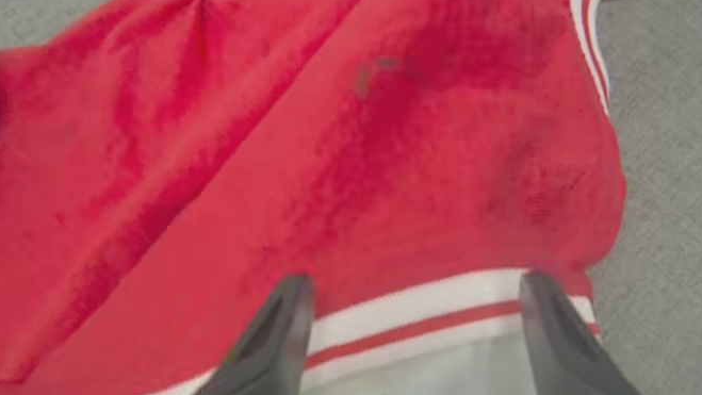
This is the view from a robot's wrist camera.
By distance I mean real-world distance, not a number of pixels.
1. Please determine how far apart the spot at (152, 135) and the spot at (170, 130) are.
6mm
2. does the spot at (170, 130) sit further than 100mm away from the lens
Return a boolean.
true
3. Need depth of the spot at (506, 98) from the camera.
144mm
4. Can you tell how far the spot at (684, 171) is from the camera?
173mm
5. Tell me the distance from the viewpoint to the spot at (152, 135).
187mm
6. I need to know which is nearer the camera, the spot at (368, 274) or the spot at (282, 382).
the spot at (282, 382)
